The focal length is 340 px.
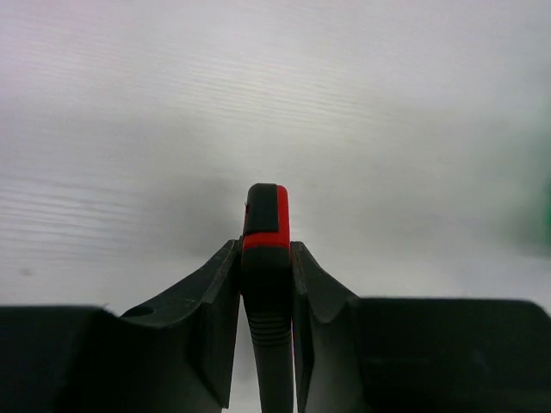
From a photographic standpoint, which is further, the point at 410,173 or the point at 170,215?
the point at 410,173

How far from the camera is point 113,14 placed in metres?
0.156

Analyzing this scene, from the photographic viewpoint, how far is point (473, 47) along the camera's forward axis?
219mm

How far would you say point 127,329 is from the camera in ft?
0.142

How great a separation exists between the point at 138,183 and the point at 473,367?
17.4 cm

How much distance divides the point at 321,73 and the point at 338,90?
0.015 meters

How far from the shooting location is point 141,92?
0.167 meters

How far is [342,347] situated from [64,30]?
7.19 inches

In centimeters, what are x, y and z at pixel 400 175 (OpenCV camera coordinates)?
(8.2, -2.3, 22.4)

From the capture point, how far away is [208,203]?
19.0 centimetres

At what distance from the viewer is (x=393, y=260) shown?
23.7 cm

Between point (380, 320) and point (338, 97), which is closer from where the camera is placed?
point (380, 320)

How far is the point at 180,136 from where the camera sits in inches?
6.99

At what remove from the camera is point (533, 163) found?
257 millimetres

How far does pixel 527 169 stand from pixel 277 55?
21.4cm

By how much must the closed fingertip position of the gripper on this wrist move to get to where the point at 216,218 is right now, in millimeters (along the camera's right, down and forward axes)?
(-29, -12, 43)

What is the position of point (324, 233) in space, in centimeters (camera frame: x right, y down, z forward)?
(3.0, 1.4, 21.6)

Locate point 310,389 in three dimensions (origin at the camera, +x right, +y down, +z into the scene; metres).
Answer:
(0.007, 0.040, 0.074)

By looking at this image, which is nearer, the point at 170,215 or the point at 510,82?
the point at 170,215

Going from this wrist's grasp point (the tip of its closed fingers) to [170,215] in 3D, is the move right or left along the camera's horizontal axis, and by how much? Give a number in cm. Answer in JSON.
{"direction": "left", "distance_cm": 5.3}

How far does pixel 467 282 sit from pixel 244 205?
7.61 inches

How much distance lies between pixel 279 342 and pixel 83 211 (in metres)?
0.120

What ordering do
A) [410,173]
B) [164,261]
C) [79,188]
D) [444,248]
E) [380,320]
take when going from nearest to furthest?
1. [380,320]
2. [79,188]
3. [164,261]
4. [410,173]
5. [444,248]

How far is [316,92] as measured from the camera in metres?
0.194

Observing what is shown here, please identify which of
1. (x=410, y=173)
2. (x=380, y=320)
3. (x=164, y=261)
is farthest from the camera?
(x=410, y=173)

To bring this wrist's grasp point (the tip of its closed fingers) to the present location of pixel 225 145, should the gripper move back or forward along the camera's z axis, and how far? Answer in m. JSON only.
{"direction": "forward", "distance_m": 0.036}

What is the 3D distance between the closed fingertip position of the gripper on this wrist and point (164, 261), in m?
0.072
